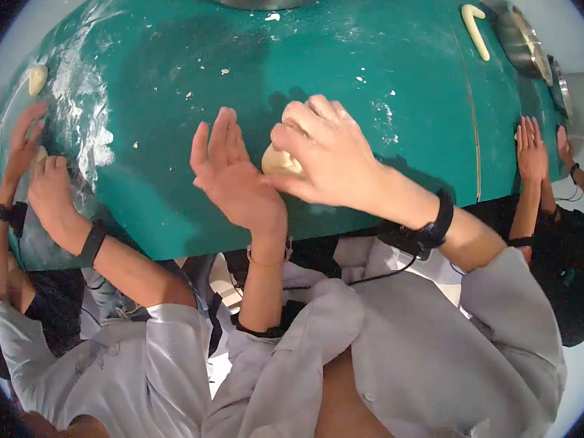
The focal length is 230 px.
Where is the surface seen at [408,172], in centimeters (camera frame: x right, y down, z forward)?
(18.1, -7.2, 31.2)

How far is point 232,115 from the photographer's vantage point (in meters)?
0.227

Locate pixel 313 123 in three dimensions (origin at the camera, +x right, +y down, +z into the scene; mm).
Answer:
(20, -90, 199)

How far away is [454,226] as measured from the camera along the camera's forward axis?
0.209 metres

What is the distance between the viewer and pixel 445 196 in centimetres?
32.6

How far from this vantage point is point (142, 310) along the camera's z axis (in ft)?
0.940

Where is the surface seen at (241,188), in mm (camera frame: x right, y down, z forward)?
(-50, -30, 218)

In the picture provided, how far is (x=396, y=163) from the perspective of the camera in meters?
0.308

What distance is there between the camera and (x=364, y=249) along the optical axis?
45.6 centimetres

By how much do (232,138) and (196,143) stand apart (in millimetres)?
52

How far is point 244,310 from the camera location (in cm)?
29.0

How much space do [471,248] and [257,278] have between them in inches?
10.80

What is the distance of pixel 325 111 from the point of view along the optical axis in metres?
0.207

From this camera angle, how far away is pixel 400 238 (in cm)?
26.9
